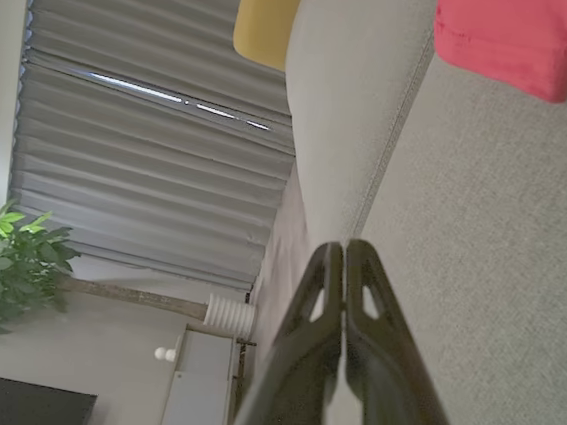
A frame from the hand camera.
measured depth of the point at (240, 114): 3759mm
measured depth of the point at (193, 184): 4004mm
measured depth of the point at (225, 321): 3506mm
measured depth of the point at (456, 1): 241mm
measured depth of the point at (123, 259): 4269mm
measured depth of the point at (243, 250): 4234mm
